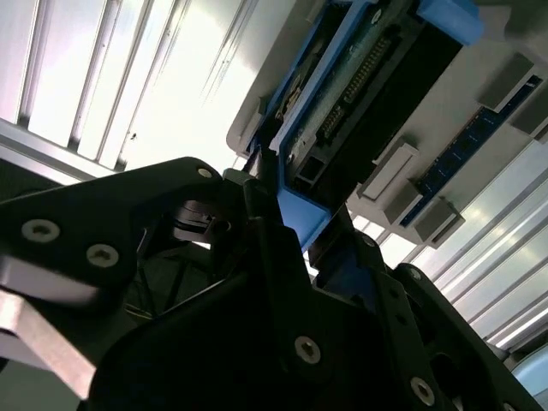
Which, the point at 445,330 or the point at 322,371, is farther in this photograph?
the point at 445,330

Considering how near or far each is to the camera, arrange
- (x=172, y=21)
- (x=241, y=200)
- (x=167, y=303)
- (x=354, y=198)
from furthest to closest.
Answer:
1. (x=167, y=303)
2. (x=354, y=198)
3. (x=172, y=21)
4. (x=241, y=200)

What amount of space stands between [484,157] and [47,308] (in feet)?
1.002

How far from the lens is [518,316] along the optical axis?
374 mm

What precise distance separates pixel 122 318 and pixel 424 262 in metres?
0.329

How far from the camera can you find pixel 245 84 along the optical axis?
0.253m

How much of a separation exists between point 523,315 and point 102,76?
0.477m

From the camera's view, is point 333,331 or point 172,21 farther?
point 172,21

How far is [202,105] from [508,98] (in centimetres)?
21.5

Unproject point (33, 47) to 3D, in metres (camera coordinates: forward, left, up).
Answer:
(0.240, 0.171, 0.112)

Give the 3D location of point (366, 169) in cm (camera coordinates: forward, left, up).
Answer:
(11.1, -3.1, 1.1)

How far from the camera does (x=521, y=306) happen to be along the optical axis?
1.202 ft

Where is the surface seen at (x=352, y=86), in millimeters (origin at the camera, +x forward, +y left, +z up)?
(106, -25, 37)

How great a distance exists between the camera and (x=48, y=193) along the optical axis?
7.1cm

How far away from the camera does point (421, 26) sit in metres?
0.090

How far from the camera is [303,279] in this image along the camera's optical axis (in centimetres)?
8.0

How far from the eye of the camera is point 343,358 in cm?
7.4

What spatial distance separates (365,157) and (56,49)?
0.247 metres

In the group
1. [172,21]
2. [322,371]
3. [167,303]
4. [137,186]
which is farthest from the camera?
[167,303]

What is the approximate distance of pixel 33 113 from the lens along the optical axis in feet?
0.868

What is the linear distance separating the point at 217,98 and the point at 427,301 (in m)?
0.209

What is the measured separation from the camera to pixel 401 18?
9.3 centimetres

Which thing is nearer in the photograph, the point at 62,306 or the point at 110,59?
the point at 62,306
